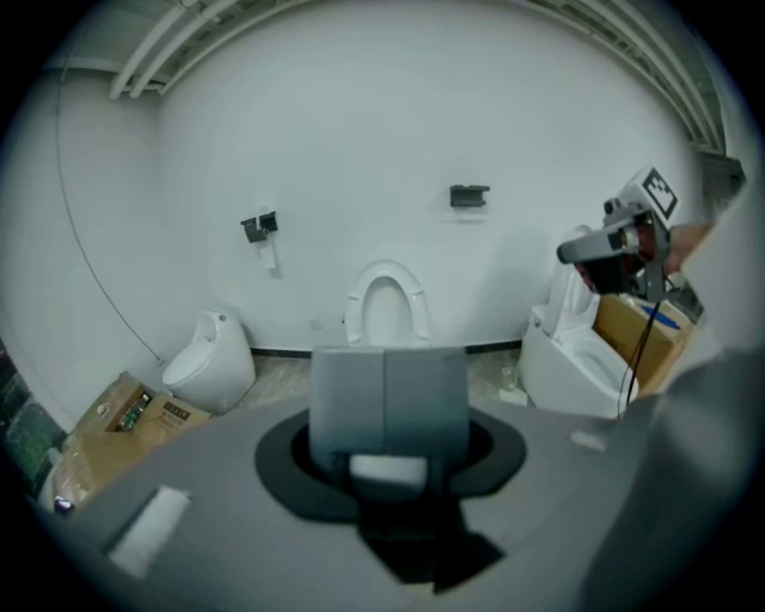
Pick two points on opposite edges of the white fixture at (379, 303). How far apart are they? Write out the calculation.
Actual span: about 30.6 cm
Opposite edges: (347, 303), (426, 303)
Apparent span = 426 - 347 = 79 px
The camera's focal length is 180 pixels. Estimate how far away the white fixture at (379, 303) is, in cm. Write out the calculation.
Depth = focal length * actual span / apparent span = 180 * 30.6 / 79 = 69.7 cm
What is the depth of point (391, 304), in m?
0.735
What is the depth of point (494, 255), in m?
0.892
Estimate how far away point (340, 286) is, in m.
1.040
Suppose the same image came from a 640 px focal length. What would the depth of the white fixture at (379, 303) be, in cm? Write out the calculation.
Depth = focal length * actual span / apparent span = 640 * 30.6 / 79 = 247.9 cm
